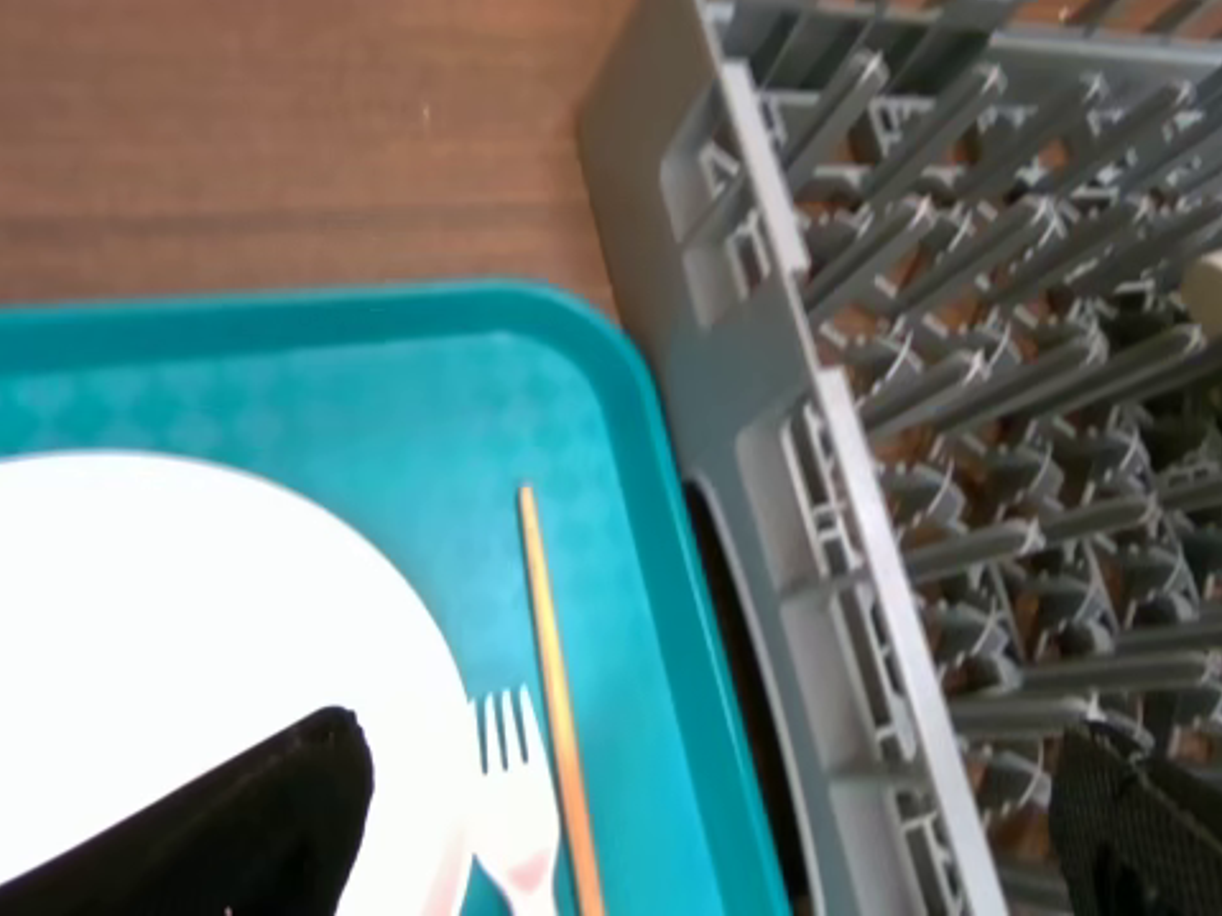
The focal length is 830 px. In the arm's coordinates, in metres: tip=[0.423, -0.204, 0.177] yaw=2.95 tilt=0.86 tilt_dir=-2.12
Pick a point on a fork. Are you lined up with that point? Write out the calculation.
Fork: pixel (516, 822)
Spot straight below the gripper: (489, 748)
Error right in the image: about 0.010 m
Error up in the image: about -0.019 m
Image right, in the arm's axes = (cos(yaw), sin(yaw)) = (cos(2.95), sin(2.95)) = (-0.982, 0.190)
Image up, in the arm's axes = (-sin(yaw), cos(yaw)) = (-0.190, -0.982)
Move = error right * image right + error up * image up = 0.010 * (-0.982, 0.190) + (-0.019) * (-0.190, -0.982) = (-0.006, 0.021) m
Target = tip + move = (0.423, -0.204) + (-0.006, 0.021) = (0.417, -0.183) m
Length of the move = sqrt((-0.006)^2 + 0.021^2) = 0.022 m
Lined up (within 0.02 m)? 0.022 >= 0.02, so no
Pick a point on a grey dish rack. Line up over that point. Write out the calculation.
Grey dish rack: pixel (993, 623)
Spot straight below the gripper: (489, 748)
Error right in the image: about 0.169 m
Error up in the image: about 0.045 m
Image right, in the arm's axes = (cos(yaw), sin(yaw)) = (cos(2.95), sin(2.95)) = (-0.982, 0.190)
Image up, in the arm's axes = (-sin(yaw), cos(yaw)) = (-0.190, -0.982)
Move = error right * image right + error up * image up = 0.169 * (-0.982, 0.190) + 0.045 * (-0.190, -0.982) = (-0.175, -0.012) m
Target = tip + move = (0.423, -0.204) + (-0.175, -0.012) = (0.248, -0.216) m
Length of the move = sqrt((-0.175)^2 + (-0.012)^2) = 0.175 m
Lined up to begin with (within 0.02 m)? 0.175 >= 0.02, so no
